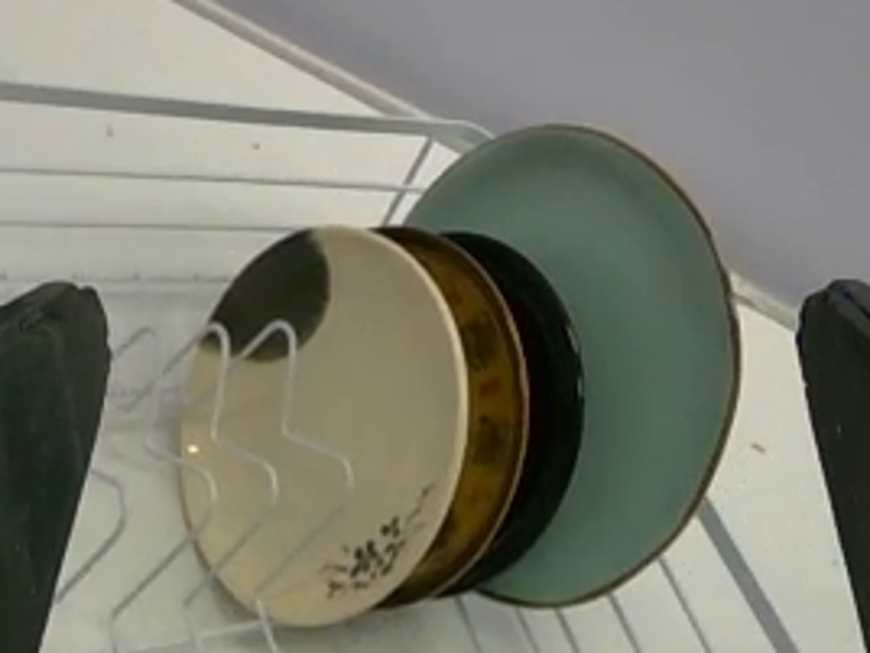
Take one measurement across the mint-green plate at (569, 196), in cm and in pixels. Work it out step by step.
Physical size ≈ 18.5 cm
Edge pixels: (546, 129), (632, 573)
Apparent size = √((632 - 546)² + (573 - 129)²) = 452 px
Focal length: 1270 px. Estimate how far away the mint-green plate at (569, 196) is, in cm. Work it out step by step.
Distance = focal length · physical size / apparent size = 1270 · 18.5 / 452 = 52.0 cm
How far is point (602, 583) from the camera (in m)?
0.488
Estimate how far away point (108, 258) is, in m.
0.596
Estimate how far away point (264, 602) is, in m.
0.486
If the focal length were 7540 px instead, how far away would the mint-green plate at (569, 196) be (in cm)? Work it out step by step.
Distance = focal length · physical size / apparent size = 7540 · 18.5 / 452 = 308.6 cm
